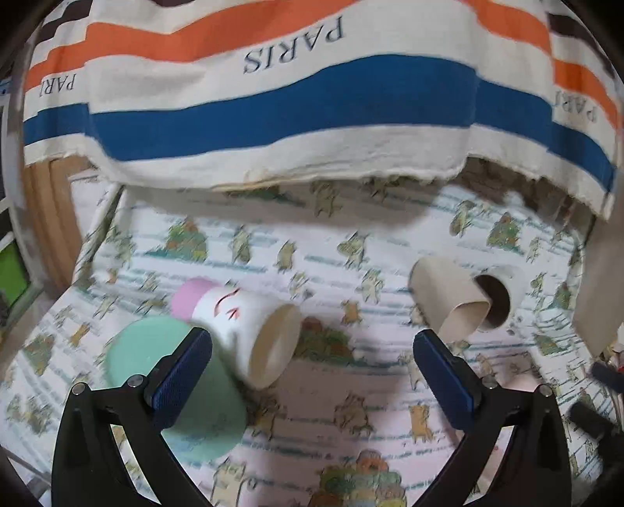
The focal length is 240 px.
Which is farther out, the point at (181, 365) or the white cup seen at (250, 335)? Answer in a sentence.
The farther one is the white cup seen at (250, 335).
What's the depth of the point at (231, 337) in this frame? Tell me briefly.
Somewhere near 0.16 m.
Length of the straight line joining the white cup seen at (250, 335) and the point at (316, 85)? Tell me briefly.
Just about 0.21 m.
